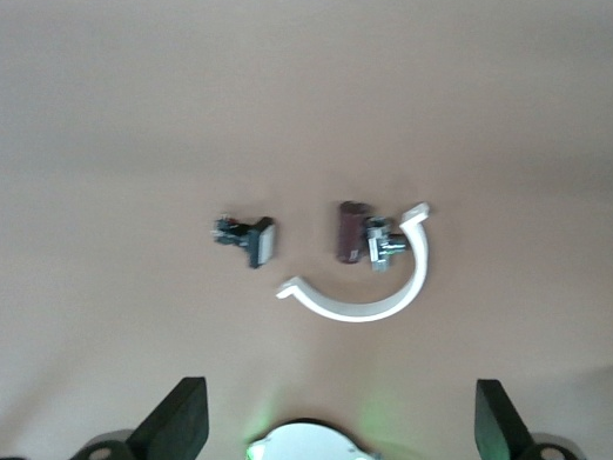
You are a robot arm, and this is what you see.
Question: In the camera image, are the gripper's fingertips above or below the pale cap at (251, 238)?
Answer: In the camera image, the gripper's fingertips are below the pale cap at (251, 238).

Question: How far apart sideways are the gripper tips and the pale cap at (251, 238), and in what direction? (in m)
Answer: Just about 0.114 m left.

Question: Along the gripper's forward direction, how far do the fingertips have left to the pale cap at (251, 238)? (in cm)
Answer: About 31.7 cm, forward only.

